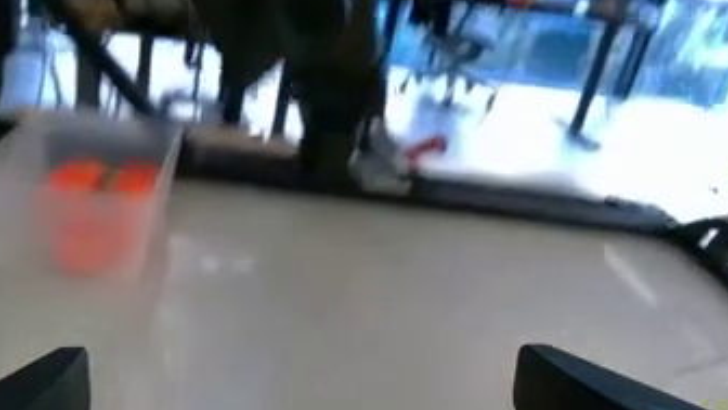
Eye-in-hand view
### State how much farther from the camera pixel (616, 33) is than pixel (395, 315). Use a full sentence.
How much farther pixel (616, 33) is than pixel (395, 315) from the camera: 395.6 cm.

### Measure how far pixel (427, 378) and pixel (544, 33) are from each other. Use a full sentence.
A straight line from pixel (427, 378) to pixel (544, 33) would be 429.1 cm long.

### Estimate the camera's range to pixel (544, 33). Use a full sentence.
The z-distance from the camera to pixel (544, 33) is 447.2 cm.

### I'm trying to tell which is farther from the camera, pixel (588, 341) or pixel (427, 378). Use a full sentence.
Comparing pixel (588, 341) with pixel (427, 378), the object at greater depth is pixel (588, 341).

